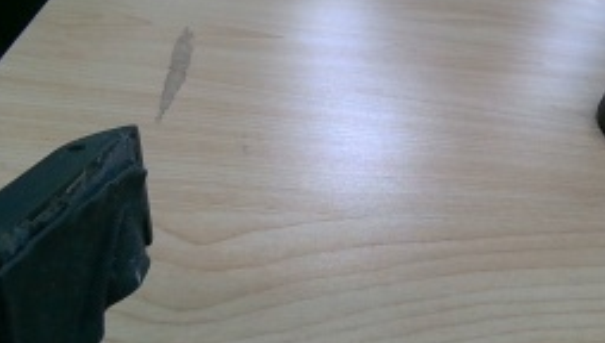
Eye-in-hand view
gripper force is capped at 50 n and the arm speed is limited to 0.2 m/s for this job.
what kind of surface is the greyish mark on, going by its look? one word wood
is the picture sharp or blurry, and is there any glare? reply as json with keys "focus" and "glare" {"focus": "blurry", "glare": true}
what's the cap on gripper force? the gripper force is capped at 50 n.
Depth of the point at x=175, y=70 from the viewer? About 25.1 centimetres.
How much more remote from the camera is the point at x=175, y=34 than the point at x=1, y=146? My estimate is 8.9 centimetres.
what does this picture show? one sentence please a light wood-look surface with a greyish mark on it, a dark gripper-like part at the lower left and a bit of something dark at the right edge.
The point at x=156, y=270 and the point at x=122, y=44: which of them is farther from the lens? Probably the point at x=122, y=44.
